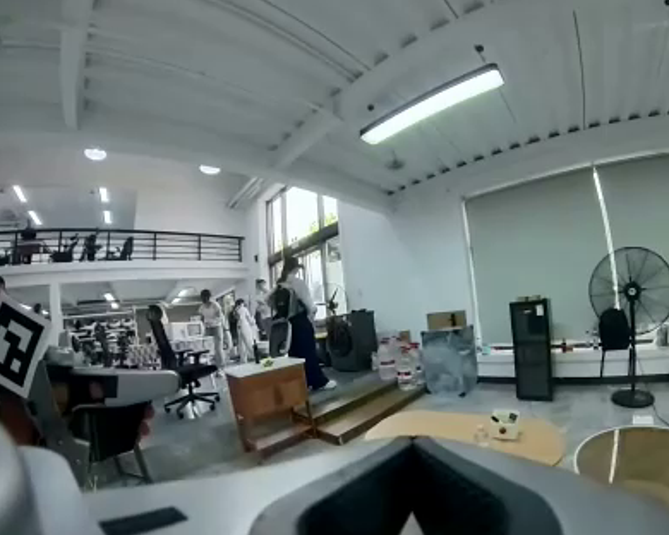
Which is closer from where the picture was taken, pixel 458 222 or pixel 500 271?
pixel 500 271

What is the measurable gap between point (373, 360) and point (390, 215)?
7.716 feet

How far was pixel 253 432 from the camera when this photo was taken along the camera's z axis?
227.2 centimetres

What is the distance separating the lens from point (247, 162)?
2706mm

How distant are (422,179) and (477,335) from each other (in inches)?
95.16

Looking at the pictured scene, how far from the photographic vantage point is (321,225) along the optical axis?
20.168ft

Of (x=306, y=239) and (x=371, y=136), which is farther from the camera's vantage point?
(x=306, y=239)

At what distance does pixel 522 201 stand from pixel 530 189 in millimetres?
197

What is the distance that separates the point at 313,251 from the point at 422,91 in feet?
15.362

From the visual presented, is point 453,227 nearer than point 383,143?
No

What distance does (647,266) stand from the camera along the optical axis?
1237mm

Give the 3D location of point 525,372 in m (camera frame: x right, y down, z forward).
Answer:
(1.887, 1.046, 1.993)

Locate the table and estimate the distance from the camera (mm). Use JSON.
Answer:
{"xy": [460, 432], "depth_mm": 1044}

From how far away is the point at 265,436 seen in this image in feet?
7.174

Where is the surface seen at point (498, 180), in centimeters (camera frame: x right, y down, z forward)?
(203.9, -121.3, 290.1)

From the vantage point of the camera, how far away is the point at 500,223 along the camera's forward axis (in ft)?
9.834

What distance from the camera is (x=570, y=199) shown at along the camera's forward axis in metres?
2.312

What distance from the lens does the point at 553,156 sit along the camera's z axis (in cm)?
235.0
